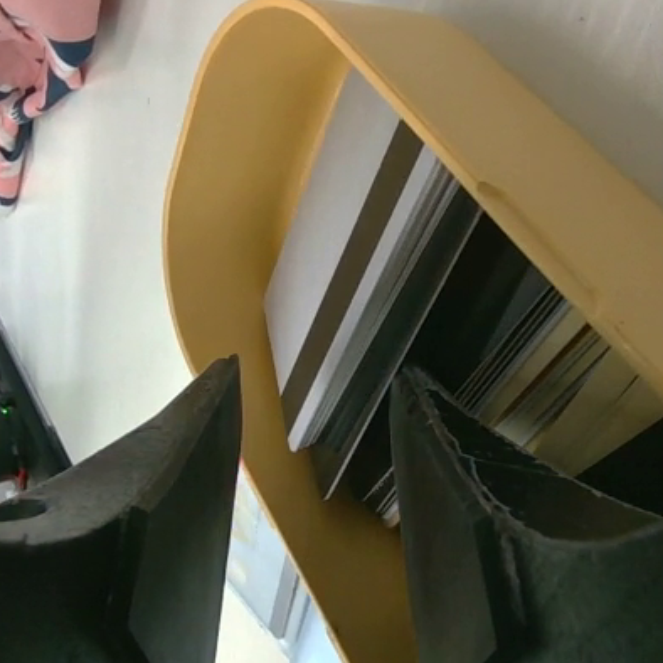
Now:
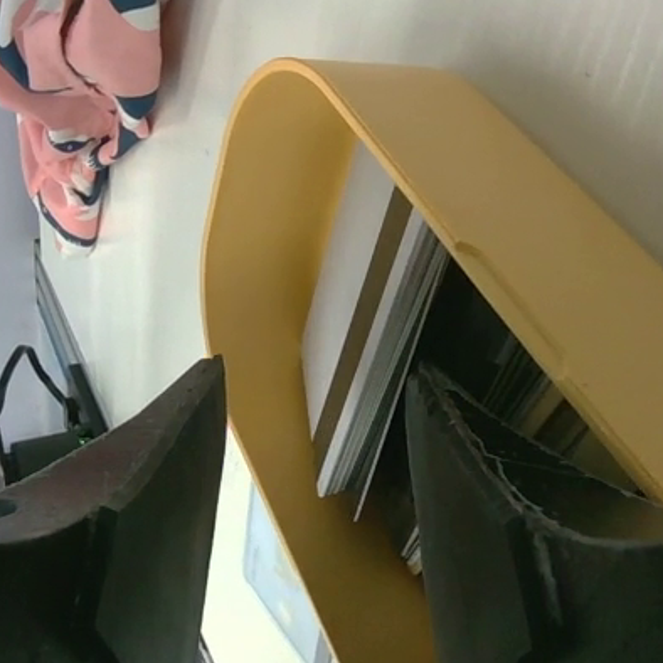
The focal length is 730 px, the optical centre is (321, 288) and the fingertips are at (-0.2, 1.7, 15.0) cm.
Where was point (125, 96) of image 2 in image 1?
[61, 41]
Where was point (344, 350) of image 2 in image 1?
[323, 305]
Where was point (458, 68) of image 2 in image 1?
[444, 13]
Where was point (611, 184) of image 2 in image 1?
[605, 128]
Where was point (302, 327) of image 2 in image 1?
[265, 284]
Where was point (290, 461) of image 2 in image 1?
[255, 412]
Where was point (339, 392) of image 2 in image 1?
[316, 349]
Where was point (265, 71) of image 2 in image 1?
[248, 8]
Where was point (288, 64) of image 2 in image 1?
[278, 0]
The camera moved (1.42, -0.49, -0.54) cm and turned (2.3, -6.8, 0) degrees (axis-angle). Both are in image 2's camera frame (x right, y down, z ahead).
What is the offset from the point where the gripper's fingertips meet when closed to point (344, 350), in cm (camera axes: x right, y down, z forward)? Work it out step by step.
Same point in image 1: (323, 305)
Lens distortion: small
Without the rotation = (323, 305) rotated by (-2.3, 6.8, 0) degrees = (410, 335)
Parallax in x = 410 - 344 = 66 px
Pixels from centre = 410 - 321 = 89 px
Depth = (focal length * move right - pixels from centre * move ahead) / parallax = (730 * 1.42 - 89 * (-0.54)) / 66 = (1036.6 - (-48.06)) / 66 = 1084.66 / 66 = 16.4 cm
Right of the camera = (x - centre x) * depth / focal length = (344 - 321) * 16.4 / 730 = 0.5 cm
Down from the camera = (y - centre y) * depth / focal length = (350 - 288) * 16.4 / 730 = 1.4 cm
From the fingertips = (right, down, depth) - fingertips = (0.5, 1.4, 16.4) - (-0.2, 1.7, 15.0) = (0.7, -0.3, 1.4) cm
Would the fingertips close on that exact spot? maybe
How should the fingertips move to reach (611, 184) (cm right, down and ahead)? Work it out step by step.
Same point in image 1: (605, 128)
Lens distortion: small
Without the rotation = (605, 128) rotated by (-2.3, 6.8, 0) degrees = (707, 150)
Parallax in x = 707 - 611 = 96 px
Pixels from centre = 707 - 321 = 386 px
Depth = (focal length * move right - pixels from centre * move ahead) / parallax = (730 * 1.42 - 386 * (-0.54)) / 96 = (1036.6 - (-208.44)) / 96 = 1245.04 / 96 = 13.0 cm
Right of the camera = (x - centre x) * depth / focal length = (611 - 321) * 13.0 / 730 = 5.2 cm
Down from the camera = (y - centre y) * depth / focal length = (184 - 288) * 13.0 / 730 = -1.9 cm
From the fingertips = (right, down, depth) - fingertips = (5.2, -1.9, 13.0) - (-0.2, 1.7, 15.0) = (5.4, -3.6, -2.0) cm
Would the fingertips close on that exact spot? no
